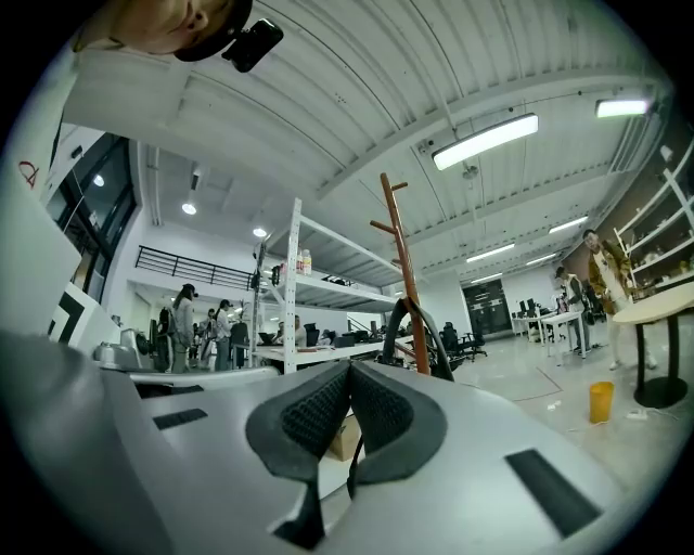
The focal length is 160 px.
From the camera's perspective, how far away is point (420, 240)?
9.927 ft

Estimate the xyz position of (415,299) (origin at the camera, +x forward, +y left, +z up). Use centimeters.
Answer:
(44.2, -19.1, -6.4)

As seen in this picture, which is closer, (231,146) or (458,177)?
(231,146)

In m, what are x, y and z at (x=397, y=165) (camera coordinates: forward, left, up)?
(1.697, -0.588, 1.341)

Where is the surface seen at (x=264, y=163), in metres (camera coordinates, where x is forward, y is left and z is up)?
(1.511, 0.952, 1.289)

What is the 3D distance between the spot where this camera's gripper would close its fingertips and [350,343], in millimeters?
1089

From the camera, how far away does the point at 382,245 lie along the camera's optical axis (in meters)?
3.46

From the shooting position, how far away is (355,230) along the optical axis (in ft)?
9.58

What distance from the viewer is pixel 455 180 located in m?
1.84

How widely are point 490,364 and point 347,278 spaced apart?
3768 millimetres

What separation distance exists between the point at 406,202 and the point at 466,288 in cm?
408.7

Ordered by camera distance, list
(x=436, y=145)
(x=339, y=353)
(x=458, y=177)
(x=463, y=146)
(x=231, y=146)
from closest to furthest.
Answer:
(x=339, y=353) < (x=463, y=146) < (x=231, y=146) < (x=436, y=145) < (x=458, y=177)

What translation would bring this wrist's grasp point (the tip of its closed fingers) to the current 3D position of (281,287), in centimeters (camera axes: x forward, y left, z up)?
(86.6, 40.8, -1.4)

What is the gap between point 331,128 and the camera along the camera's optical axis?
4.158 ft

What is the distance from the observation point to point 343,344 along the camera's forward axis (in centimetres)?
111.7

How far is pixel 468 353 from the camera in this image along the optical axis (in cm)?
377.7

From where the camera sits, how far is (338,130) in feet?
4.24

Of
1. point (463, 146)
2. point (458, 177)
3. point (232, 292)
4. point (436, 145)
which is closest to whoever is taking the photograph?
point (463, 146)

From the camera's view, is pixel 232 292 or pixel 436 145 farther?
pixel 232 292

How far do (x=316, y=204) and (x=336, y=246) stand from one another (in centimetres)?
122.7

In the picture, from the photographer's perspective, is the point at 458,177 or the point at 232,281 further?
the point at 232,281

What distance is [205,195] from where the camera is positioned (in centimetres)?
183.6

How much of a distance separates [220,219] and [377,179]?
2693mm

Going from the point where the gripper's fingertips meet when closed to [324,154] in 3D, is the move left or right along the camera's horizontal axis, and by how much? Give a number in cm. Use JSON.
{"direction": "left", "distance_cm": 24.9}

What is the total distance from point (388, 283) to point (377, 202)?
4.127 feet

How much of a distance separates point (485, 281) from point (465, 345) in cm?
210.7

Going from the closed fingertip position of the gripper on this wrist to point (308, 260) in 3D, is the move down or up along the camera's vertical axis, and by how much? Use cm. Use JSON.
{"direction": "up", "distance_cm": 15.3}
